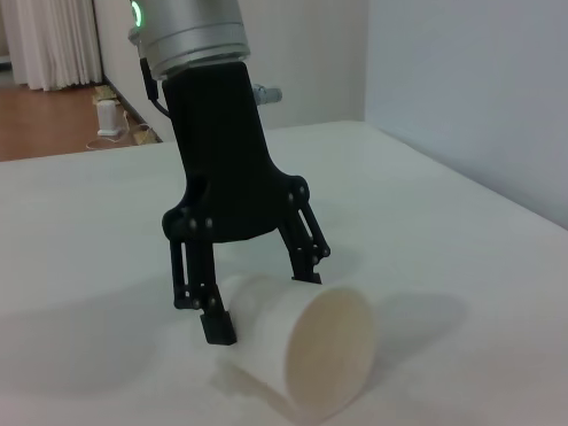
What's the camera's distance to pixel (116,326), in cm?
43.9cm
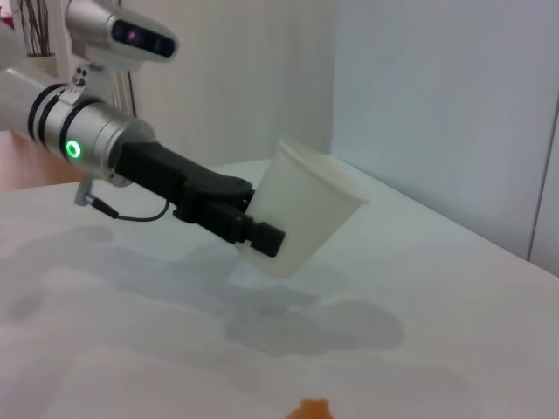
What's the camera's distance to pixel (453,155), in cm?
60.8cm
